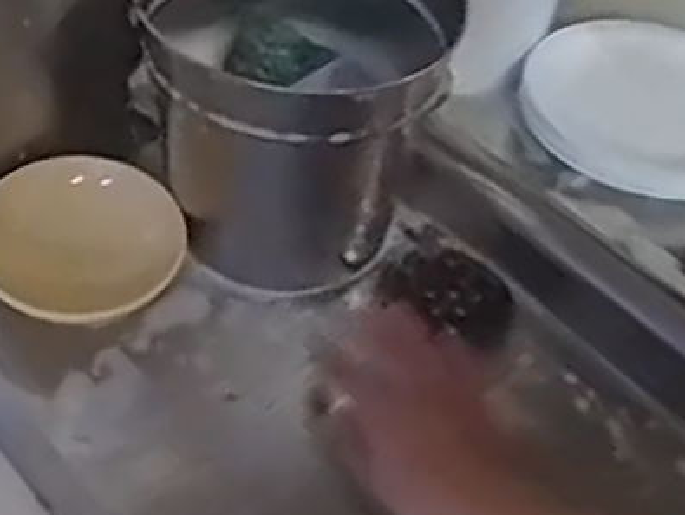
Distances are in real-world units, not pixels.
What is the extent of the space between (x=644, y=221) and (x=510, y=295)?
0.362 feet

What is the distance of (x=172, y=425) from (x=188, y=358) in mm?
53

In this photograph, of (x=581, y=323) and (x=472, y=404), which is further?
(x=581, y=323)

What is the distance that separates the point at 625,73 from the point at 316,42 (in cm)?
25.4

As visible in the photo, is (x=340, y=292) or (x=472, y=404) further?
(x=340, y=292)

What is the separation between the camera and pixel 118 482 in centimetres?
64.1

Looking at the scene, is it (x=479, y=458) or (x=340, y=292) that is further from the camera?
(x=340, y=292)

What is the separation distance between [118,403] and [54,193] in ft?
0.497

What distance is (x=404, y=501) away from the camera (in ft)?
2.082

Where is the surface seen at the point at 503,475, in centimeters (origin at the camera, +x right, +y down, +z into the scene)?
(9.0, 12.4, 61.4)

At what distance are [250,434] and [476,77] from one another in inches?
14.70

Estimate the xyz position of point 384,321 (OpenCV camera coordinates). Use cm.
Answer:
(2.5, 4.0, 66.5)

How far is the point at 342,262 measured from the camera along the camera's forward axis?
0.754 metres

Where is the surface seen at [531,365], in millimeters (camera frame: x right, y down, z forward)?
(125, 72, 731)

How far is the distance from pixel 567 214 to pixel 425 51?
149mm

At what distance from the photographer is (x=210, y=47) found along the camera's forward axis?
0.741 m

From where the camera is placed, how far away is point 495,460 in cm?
62.2

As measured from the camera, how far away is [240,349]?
2.360 feet

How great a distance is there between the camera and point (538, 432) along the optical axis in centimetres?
72.0

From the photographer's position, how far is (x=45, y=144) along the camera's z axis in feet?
2.513

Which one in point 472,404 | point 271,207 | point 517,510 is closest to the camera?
point 517,510

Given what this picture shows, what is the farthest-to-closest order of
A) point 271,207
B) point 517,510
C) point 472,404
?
point 271,207 > point 472,404 > point 517,510

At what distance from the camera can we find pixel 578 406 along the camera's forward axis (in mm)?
721
